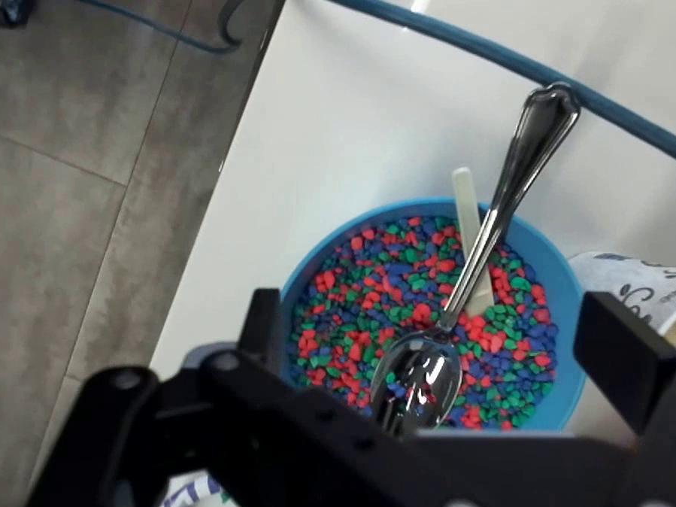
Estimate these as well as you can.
If you measured straight from the surface at (536, 409) to the surface at (302, 412) with a ruler, what would you get in inches? Reply in plain English.
Answer:
I get 10.4 inches.
Judging by depth only, is the surface at (186, 41) nearer to the viewer than the surface at (653, 305)? Reply YES or NO.
Answer:
NO
How far off is the surface at (568, 341) from whoever took this picture in inches? Reply in plain English.
Answer:
About 12.1 inches from the camera.
Tell me how far it is between the surface at (568, 341) and the surface at (62, 180). Report lengths in inches. Reply in plain English.
Answer:
They're about 42.7 inches apart.
Tell me if the surface at (100, 89) is farther away than the surface at (536, 409). Reply YES or NO.
Answer:
YES
what depth is the surface at (62, 180) at
Report lengths in inches. Reply in plain English.
Answer:
44.1 inches, roughly.
